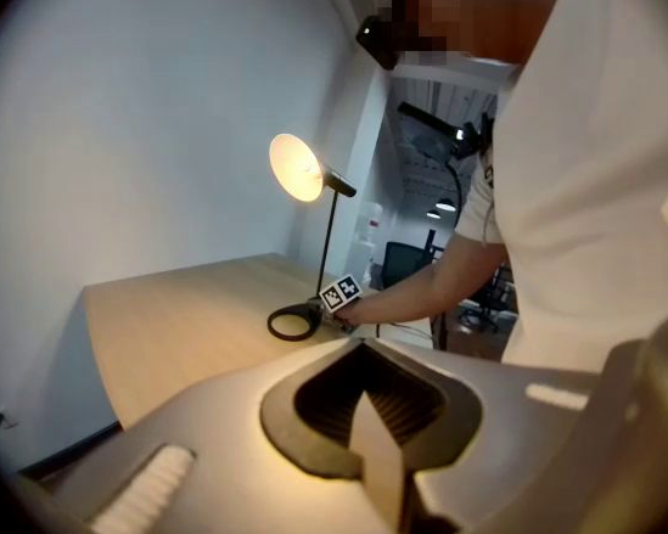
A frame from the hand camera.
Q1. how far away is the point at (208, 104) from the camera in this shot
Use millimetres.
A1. 458

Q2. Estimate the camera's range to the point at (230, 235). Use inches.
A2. 32.6

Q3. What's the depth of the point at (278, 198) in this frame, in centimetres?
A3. 102.2

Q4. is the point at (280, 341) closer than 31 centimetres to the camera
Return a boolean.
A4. False

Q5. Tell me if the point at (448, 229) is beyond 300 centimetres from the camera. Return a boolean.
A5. True

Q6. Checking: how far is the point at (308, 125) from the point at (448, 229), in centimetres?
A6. 373.8

